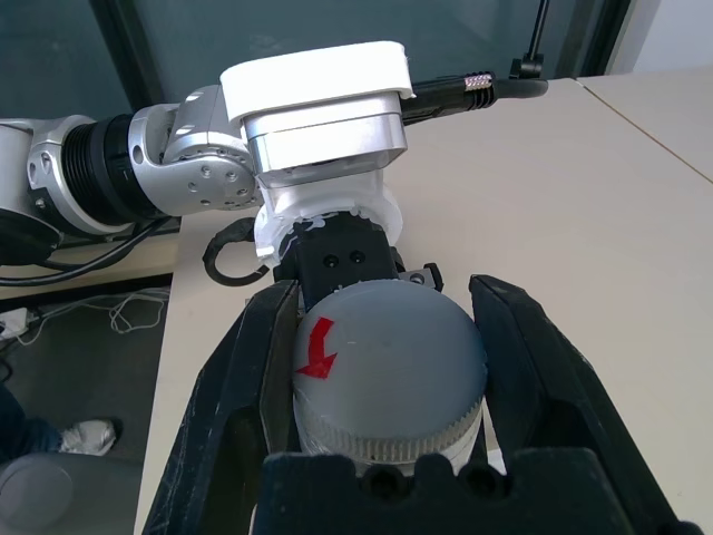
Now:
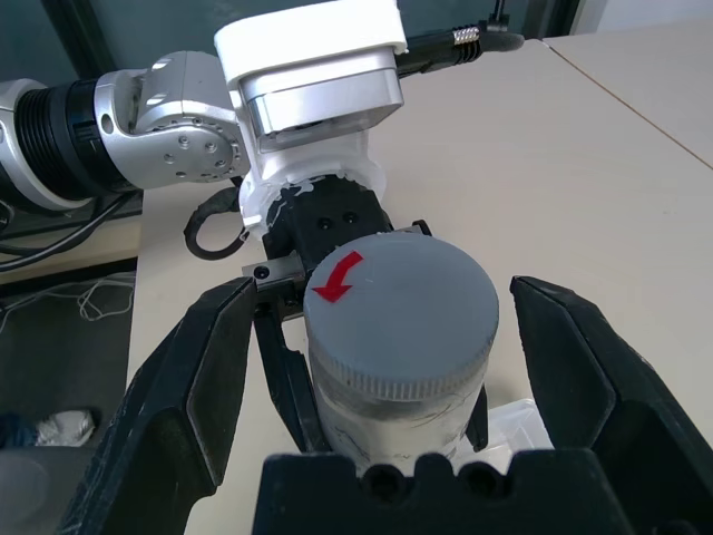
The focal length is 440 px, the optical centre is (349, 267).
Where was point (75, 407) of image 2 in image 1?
[99, 417]
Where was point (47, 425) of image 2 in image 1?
[71, 433]
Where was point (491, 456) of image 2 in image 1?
hidden
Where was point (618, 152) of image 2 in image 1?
[651, 192]
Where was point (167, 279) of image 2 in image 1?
[197, 297]
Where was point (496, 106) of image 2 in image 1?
[526, 143]
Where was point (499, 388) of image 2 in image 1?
hidden
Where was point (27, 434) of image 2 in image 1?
[52, 440]
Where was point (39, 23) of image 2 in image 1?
[99, 54]
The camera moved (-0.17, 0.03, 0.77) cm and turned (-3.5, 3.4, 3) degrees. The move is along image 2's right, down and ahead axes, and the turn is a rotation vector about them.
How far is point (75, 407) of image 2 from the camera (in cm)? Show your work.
Same point in image 1: (99, 417)
Lens distortion: small
Without the rotation = (99, 417) rotated by (3.5, -3.4, -3) degrees = (76, 406)
Shift in x = 76 − 75 = 1 px, too small to triangulate
Depth ≈ 98.8 cm
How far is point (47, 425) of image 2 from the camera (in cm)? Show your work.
Same point in image 1: (71, 433)
Lens distortion: small
Without the rotation = (71, 433) rotated by (3.5, -3.4, -3) degrees = (49, 424)
Shift in x = 49 − 47 = 2 px, too small to triangulate
Depth ≈ 93.9 cm
